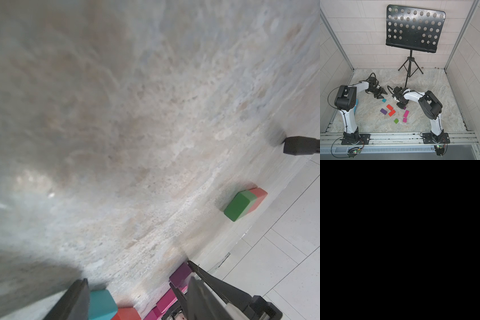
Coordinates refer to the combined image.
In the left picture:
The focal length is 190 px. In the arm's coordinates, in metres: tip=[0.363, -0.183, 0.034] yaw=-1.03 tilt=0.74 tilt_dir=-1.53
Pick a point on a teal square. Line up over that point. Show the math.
Teal square: pixel (101, 308)
Spot straight below the gripper: (117, 253)
Gap right in the image ≈ -0.021 m
Gap up in the image ≈ -0.021 m
Image right, in the arm's axes = (cos(yaw), sin(yaw)) = (cos(-1.03), sin(-1.03)) = (0.515, -0.857)
Image up, in the arm's axes = (-sin(yaw), cos(yaw)) = (0.857, 0.515)
Move = gap right · image right + gap up · image up = -0.021 · (0.515, -0.857) + (-0.021) · (0.857, 0.515) = (-0.029, 0.007) m
Target = tip + move = (0.363, -0.183) + (-0.029, 0.007) = (0.334, -0.176) m
Length of the move = √((-0.029)² + 0.007²) = 0.030 m
Already lined up (within 0.02 m)? 0.030 ≥ 0.02, so no
